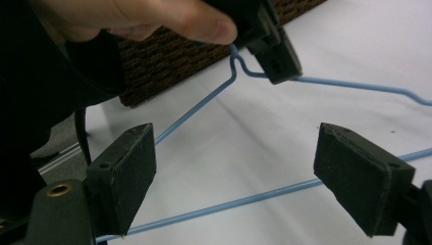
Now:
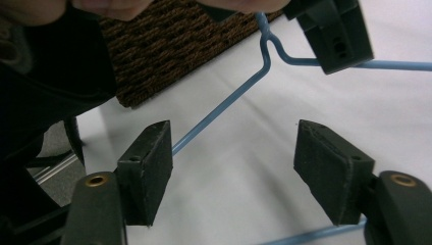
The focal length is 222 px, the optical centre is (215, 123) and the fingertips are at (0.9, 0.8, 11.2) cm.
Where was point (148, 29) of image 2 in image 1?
[149, 44]
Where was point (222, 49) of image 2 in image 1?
[208, 63]
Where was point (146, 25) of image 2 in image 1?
[148, 41]
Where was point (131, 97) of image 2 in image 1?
[131, 98]
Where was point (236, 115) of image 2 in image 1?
[214, 115]
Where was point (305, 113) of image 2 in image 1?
[267, 116]
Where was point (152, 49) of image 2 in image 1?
[151, 60]
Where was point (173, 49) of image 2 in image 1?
[168, 61]
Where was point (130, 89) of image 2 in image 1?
[131, 91]
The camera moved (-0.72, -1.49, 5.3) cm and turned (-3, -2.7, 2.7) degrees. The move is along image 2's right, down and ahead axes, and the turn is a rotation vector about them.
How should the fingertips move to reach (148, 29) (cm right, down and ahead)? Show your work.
In image 1: (149, 44)
Lens distortion: small
With the camera's turn undone = (149, 44) rotated by (3, 2.7, -2.7) degrees = (155, 35)
Parallax in x = 155 − 148 = 7 px, too small to triangulate
Estimated depth ≈ 19.9 cm
Right of the camera = (x − centre x) × depth ÷ focal length = (148 − 215) × 19.9 ÷ 222 = -6.0 cm
Down from the camera = (y − centre y) × depth ÷ focal length = (29 − 123) × 19.9 ÷ 222 = -8.4 cm
Offset = (right, down, depth) − fingertips = (-6.0, -8.4, 19.9) − (0.9, 0.8, 11.2) = (-6.9, -9.2, 8.7) cm
If I closed now, would that point be between the fingertips? no
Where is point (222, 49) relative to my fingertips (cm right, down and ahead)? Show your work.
In image 1: (208, 63)
Lens distortion: small
With the camera's turn undone = (208, 63) rotated by (3, 2.7, -2.7) degrees = (215, 51)
Parallax in x = 215 − 222 = -7 px, too small to triangulate
Estimated depth ≈ 24.6 cm
Right of the camera = (x − centre x) × depth ÷ focal length = (222 − 215) × 24.6 ÷ 222 = 0.8 cm
Down from the camera = (y − centre y) × depth ÷ focal length = (49 − 123) × 24.6 ÷ 222 = -8.2 cm
Offset = (right, down, depth) − fingertips = (0.8, -8.2, 24.6) − (0.9, 0.8, 11.2) = (-0.1, -9.0, 13.4) cm
If I closed now, would that point be between the fingertips? no
